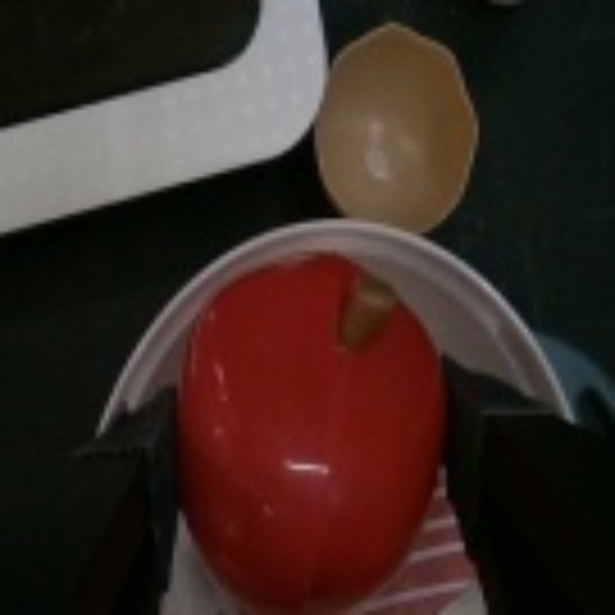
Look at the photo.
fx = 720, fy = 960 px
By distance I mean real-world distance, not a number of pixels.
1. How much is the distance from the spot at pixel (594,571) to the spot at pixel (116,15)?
I get 151 mm.
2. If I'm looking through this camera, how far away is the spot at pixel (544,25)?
Its depth is about 232 mm.
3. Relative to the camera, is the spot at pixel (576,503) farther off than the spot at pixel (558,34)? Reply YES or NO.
NO
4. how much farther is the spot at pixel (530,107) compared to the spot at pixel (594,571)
Around 143 mm deeper.
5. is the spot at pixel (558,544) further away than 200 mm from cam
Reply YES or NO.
NO
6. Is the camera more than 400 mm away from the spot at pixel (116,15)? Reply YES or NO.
NO
